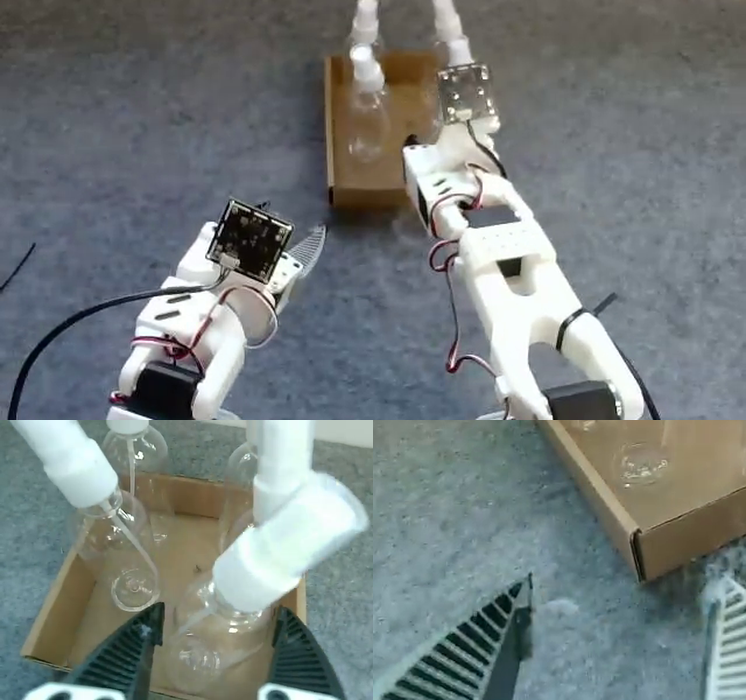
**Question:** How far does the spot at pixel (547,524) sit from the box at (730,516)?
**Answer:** ~3.8 inches

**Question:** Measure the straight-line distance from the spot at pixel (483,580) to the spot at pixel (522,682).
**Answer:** ~2.4 inches

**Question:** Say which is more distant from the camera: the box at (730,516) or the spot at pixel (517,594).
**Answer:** the box at (730,516)

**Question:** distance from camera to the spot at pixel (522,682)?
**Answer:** ~9.2 inches

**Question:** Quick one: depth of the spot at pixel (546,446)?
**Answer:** ~12.3 inches

